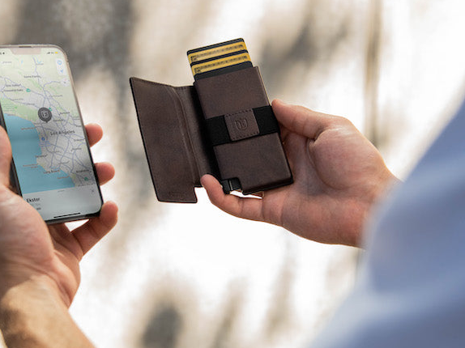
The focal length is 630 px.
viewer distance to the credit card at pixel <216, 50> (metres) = 0.539
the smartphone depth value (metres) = 0.475
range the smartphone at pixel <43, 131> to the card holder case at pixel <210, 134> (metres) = 0.140
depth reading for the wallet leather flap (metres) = 0.512
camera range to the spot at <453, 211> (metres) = 0.198
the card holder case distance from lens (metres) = 0.524
